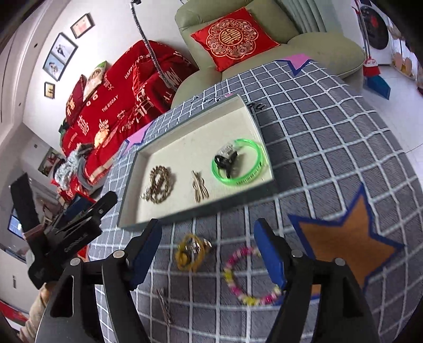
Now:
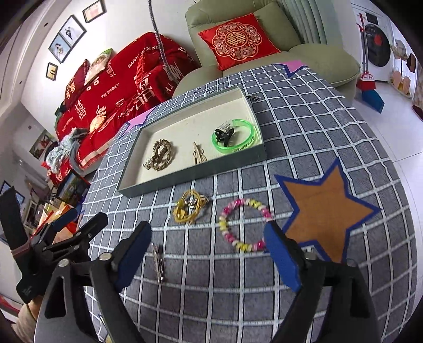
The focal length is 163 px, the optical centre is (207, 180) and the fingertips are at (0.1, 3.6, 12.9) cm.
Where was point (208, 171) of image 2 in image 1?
[210, 209]
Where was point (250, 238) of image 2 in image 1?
[258, 291]
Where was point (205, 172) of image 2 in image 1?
[206, 210]
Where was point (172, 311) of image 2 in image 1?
out of view
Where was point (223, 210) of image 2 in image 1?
[228, 261]
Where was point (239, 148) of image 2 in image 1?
[245, 179]
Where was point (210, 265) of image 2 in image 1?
[216, 314]
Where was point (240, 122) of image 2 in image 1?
[243, 142]
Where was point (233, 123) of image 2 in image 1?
[236, 143]
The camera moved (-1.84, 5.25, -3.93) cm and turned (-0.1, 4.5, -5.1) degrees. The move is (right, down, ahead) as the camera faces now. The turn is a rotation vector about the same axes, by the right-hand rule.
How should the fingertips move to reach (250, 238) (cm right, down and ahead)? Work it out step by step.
Same point in image 1: (258, 291)
Lens distortion: too large to triangulate
Depth ≈ 17.9 cm
Right of the camera ≈ 5.1 cm
Down from the camera ≈ 6.9 cm
From the fingertips = (right, down, depth) - fingertips = (5.1, 6.9, 17.9) - (0.1, 3.6, 12.9) = (5.0, 3.3, 5.0) cm
Is that point where the fingertips would close? no
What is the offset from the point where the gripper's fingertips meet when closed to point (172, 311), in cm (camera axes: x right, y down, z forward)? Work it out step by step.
Same point in image 1: out of view, so can't triangulate
Depth ≈ 16.1 cm
Right of the camera ≈ -4.6 cm
Down from the camera ≈ 17.5 cm
From the fingertips = (right, down, depth) - fingertips = (-4.6, 17.5, 16.1) - (0.1, 3.6, 12.9) = (-4.7, 13.9, 3.2) cm
Is that point where the fingertips would close? no
